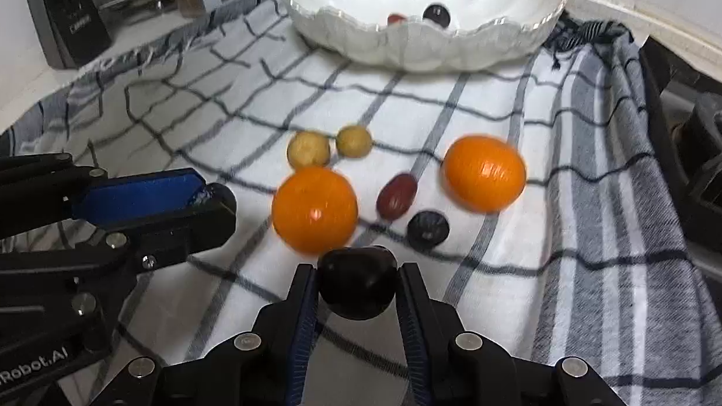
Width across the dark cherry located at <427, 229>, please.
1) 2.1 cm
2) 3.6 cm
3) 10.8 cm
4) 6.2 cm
1
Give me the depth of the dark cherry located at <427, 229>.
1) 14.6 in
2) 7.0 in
2
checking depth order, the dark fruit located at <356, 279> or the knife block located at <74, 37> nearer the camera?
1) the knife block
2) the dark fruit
2
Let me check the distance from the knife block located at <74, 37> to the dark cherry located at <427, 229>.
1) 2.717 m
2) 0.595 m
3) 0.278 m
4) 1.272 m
2
